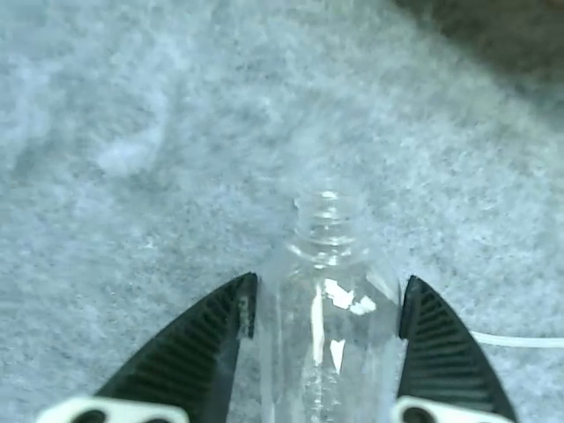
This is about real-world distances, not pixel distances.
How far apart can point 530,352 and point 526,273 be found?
1.36 inches

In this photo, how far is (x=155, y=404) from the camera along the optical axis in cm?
7.8

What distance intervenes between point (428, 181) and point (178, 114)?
7.8cm

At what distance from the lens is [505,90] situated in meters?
0.112

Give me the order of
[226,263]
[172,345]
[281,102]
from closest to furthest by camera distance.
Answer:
[172,345]
[281,102]
[226,263]

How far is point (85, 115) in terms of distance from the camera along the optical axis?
117 millimetres

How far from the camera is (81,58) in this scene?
0.111 m

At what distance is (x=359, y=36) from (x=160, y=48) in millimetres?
54

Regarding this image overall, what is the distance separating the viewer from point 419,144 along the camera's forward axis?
0.118m

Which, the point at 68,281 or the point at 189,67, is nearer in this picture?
the point at 189,67

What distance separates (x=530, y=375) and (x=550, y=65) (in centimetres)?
11.2

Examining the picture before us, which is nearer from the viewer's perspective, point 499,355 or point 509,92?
point 509,92

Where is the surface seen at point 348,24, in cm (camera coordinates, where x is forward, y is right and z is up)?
(10.6, 1.5, 5.0)

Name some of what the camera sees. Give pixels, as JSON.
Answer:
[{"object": "uncapped clear bottle", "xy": [322, 308]}]

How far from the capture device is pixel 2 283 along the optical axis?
139 mm

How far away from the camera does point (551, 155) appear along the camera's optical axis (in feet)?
0.389

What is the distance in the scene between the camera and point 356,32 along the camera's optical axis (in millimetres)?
107

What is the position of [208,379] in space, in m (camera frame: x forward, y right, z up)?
(0.086, -0.018, -0.036)
